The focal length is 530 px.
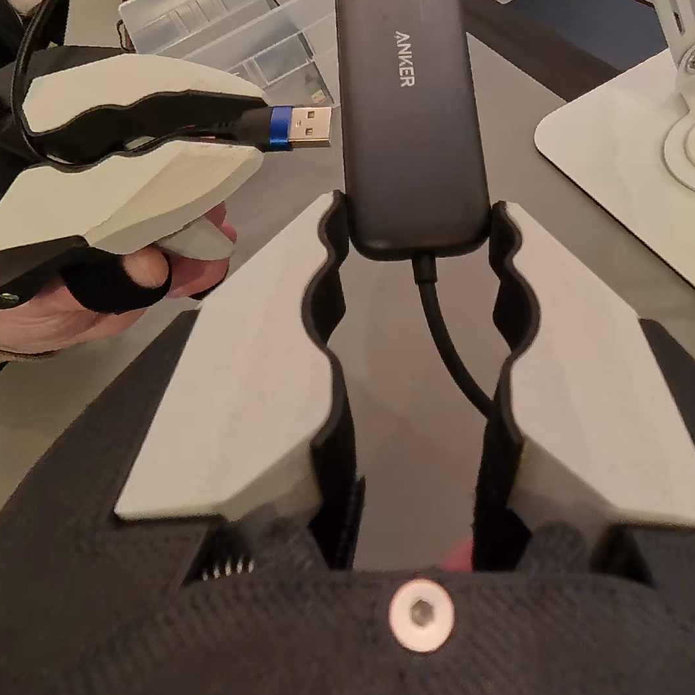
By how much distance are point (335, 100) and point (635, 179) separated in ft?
0.90

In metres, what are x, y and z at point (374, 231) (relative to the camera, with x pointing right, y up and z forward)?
(0.008, 0.032, 0.138)

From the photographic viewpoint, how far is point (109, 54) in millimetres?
175

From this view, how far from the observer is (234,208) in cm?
43.1

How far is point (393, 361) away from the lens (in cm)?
30.0

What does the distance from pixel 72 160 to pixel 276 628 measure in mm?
186

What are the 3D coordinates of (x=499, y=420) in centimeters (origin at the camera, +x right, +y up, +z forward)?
(2.3, -1.0, 7.7)

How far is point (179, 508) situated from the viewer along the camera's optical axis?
0.230 feet

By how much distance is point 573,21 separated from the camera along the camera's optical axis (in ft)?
1.26

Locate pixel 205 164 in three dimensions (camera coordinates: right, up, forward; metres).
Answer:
(-0.040, 0.054, 0.150)

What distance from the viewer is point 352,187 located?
0.14 metres

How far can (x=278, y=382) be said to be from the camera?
0.08 metres

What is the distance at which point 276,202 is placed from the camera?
416 millimetres

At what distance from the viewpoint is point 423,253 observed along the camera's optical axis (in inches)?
5.49
